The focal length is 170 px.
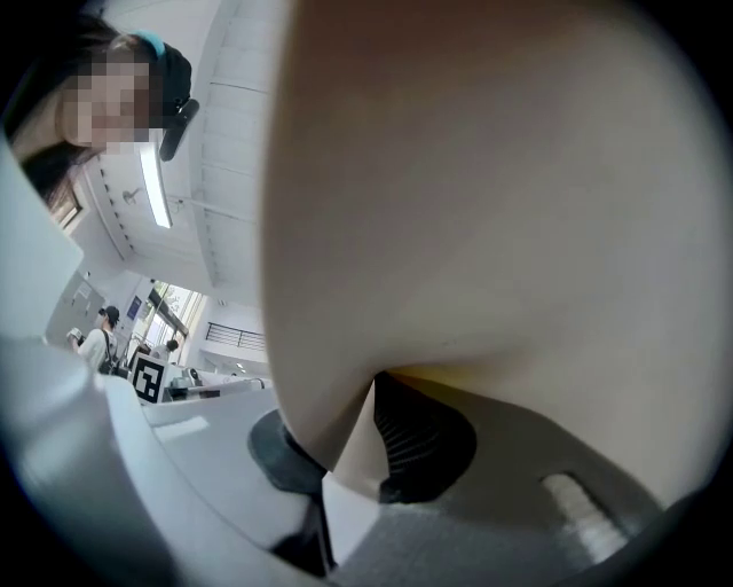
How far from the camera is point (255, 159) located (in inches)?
43.20

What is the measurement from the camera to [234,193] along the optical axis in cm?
130.9

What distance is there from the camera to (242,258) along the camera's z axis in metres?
2.023
